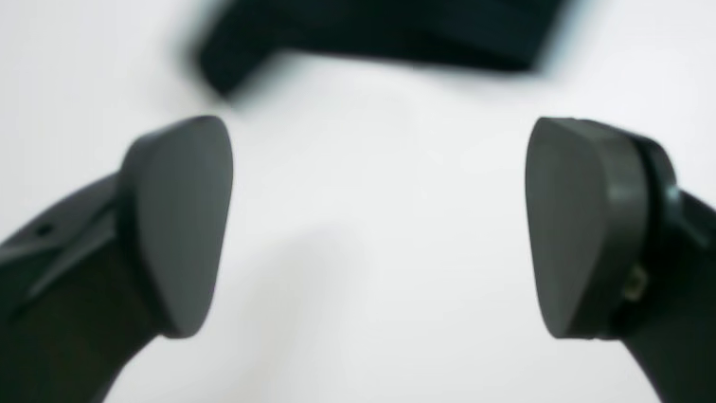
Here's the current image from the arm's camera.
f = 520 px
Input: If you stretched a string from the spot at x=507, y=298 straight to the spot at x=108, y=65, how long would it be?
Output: around 18.3 cm
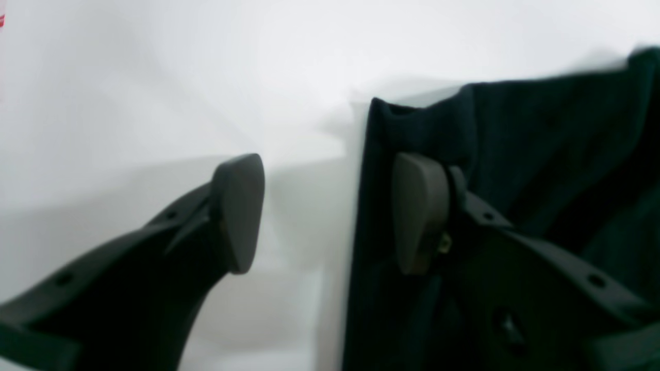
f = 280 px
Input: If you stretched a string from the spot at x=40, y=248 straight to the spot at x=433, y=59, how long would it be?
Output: around 19.9 cm
